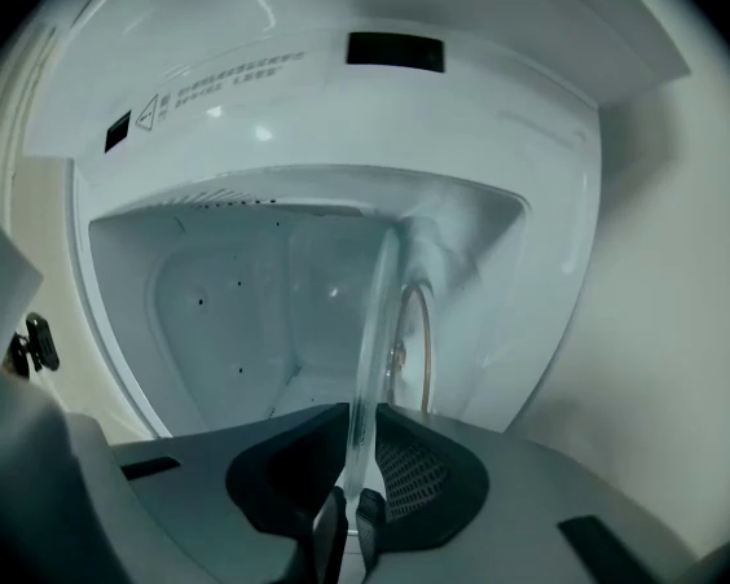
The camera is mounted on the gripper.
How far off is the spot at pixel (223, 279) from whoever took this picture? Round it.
18 cm.

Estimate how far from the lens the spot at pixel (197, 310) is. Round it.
15 cm.

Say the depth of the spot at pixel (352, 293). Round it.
31 cm.

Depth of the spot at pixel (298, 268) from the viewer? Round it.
30 cm.

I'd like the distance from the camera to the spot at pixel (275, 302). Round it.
29 cm.

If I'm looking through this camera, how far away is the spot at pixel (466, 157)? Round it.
4 cm.

